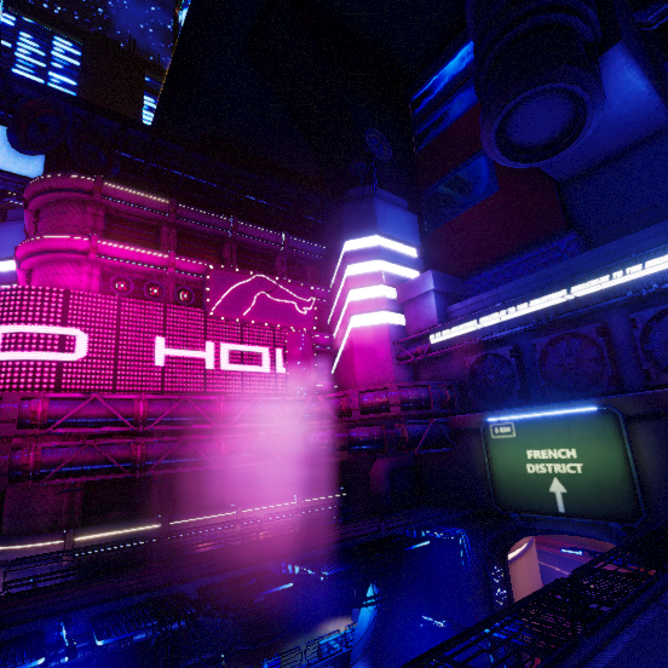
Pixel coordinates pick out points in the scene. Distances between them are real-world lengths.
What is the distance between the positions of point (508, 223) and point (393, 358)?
16120mm

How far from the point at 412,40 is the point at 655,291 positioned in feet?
161

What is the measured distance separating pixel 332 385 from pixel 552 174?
975 inches

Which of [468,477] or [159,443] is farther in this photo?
[468,477]

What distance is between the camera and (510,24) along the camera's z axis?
2180 cm

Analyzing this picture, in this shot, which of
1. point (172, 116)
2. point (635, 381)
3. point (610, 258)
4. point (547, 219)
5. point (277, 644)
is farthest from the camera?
point (172, 116)

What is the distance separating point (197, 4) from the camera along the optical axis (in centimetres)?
5284

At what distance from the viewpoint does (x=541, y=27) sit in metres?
21.1

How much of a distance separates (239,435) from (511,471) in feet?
56.8

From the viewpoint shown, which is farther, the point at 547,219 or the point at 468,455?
the point at 547,219

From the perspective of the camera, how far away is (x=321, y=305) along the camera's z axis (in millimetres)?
38206

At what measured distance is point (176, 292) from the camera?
96.1 ft

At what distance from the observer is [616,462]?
1851 cm

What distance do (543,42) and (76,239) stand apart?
29614mm

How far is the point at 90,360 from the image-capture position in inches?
936

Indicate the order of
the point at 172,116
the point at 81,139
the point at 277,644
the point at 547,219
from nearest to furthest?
the point at 277,644, the point at 81,139, the point at 547,219, the point at 172,116

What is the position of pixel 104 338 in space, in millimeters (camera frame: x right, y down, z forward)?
(-14588, 327, 24590)

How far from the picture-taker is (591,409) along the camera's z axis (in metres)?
19.7

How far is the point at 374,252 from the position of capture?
36.3 metres

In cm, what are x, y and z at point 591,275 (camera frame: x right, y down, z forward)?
(1428, -320, 2175)

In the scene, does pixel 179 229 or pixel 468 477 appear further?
pixel 179 229

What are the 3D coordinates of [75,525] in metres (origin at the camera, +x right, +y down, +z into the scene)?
(-15.15, 11.28, 22.12)

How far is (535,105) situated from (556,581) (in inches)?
877
